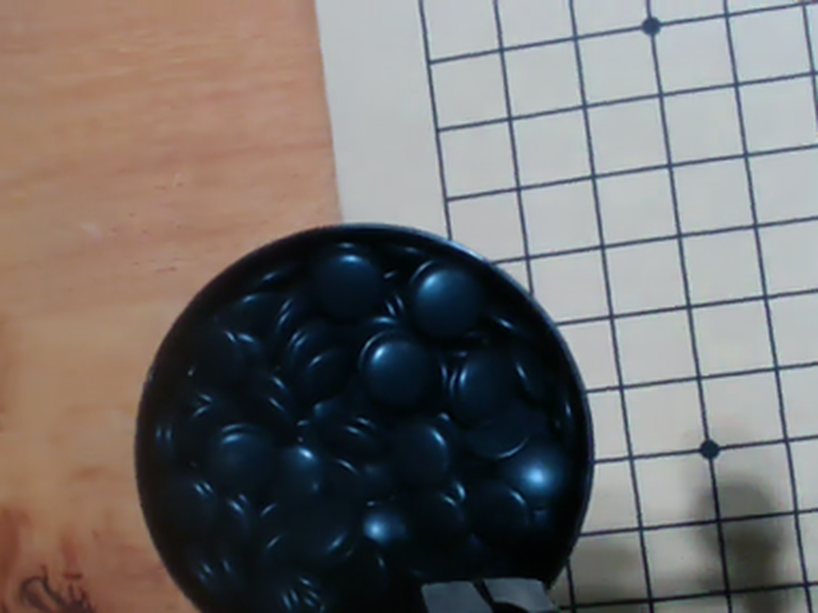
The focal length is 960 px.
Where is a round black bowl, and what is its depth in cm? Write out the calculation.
Location: (368, 434)
Edge pixels: (142, 497), (573, 361)
Apparent size = √((573 − 142)² + (497 − 361)²) = 452 px
Physical size ≈ 12.7 cm
Depth = focal length × physical size / apparent size = 960 × 12.7 / 452 = 27.0 cm
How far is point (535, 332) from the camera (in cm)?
26.9
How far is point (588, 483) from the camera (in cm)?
26.5
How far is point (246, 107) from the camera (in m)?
0.32
